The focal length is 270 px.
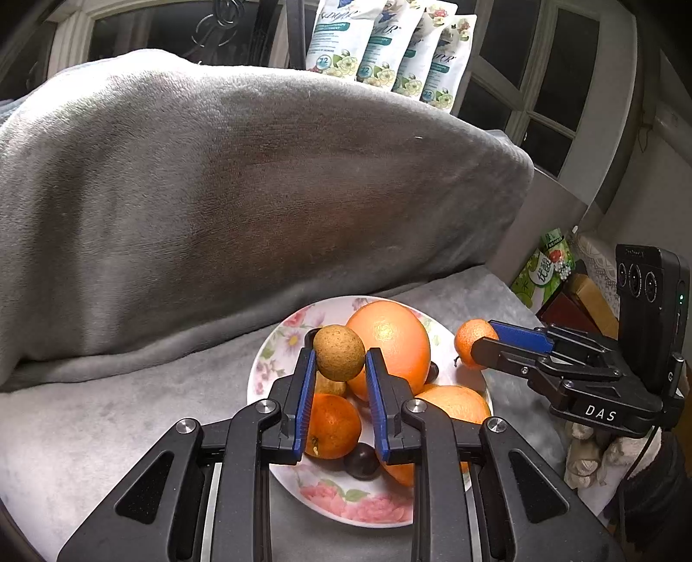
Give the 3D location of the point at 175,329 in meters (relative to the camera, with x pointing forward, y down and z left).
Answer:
(0.177, 0.033, 0.129)

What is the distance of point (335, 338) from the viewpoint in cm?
11.9

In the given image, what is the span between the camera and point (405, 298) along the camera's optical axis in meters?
0.287

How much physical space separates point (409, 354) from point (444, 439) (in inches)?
3.74

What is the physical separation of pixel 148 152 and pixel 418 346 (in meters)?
0.188

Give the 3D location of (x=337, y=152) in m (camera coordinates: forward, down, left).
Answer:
(0.150, -0.084, 0.002)

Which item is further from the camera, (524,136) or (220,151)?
(524,136)

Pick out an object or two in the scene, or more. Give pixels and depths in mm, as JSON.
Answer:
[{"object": "brown fruit", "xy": [338, 352], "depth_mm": 116}, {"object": "mandarin", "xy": [469, 340], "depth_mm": 164}]

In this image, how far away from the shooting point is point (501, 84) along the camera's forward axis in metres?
0.995

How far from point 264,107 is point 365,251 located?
0.151m

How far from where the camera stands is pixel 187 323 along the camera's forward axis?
0.180 m

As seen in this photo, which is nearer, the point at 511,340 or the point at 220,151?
the point at 220,151

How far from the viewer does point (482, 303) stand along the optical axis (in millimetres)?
307

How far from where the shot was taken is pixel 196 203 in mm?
118

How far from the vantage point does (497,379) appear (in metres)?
0.225

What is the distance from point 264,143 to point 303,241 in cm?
7.8

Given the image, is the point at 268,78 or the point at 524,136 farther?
the point at 524,136

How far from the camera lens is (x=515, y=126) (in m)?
1.284
